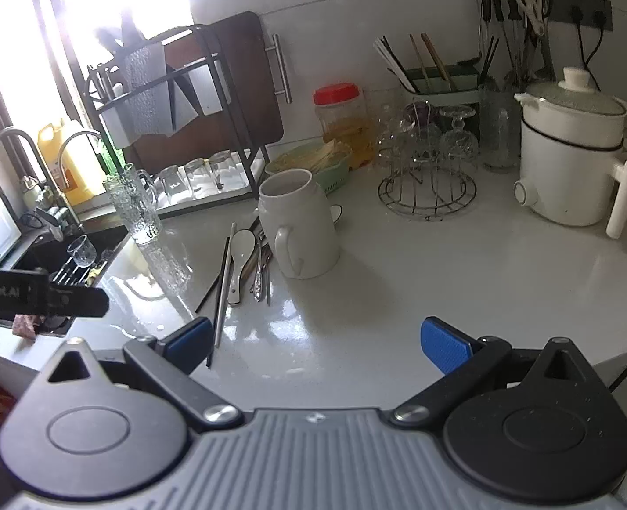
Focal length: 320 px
How much distance lies between the spot at (295, 63) and the spot at (217, 106), point to point?
A: 8.0 inches
B: 4.2 inches
C: 2.2 inches
-> A
Could you estimate how far the spot at (217, 106) is from the camera?
A: 20.7 inches
B: 40.2 inches
C: 10.7 inches
-> A
quick q: the spot at (242, 186) under 50 inches from the cam?
A: No
B: Yes
-> B
What distance is the spot at (211, 362) from the camera at?
A: 14.0 inches
B: 8.9 inches
-> A
So how far away from us is the spot at (309, 166) in this picture?
A: 21.7 inches
B: 14.4 inches
C: 32.7 inches
-> A
Say the depth of the spot at (295, 63).
A: 3.0 inches
B: 11.8 inches
C: 6.0 inches
D: 23.5 inches
-> D
Compute the norm of the vector from the spot at (309, 166) to the spot at (180, 143).
A: 12.7 inches
B: 23.0 inches
C: 7.0 inches
-> A
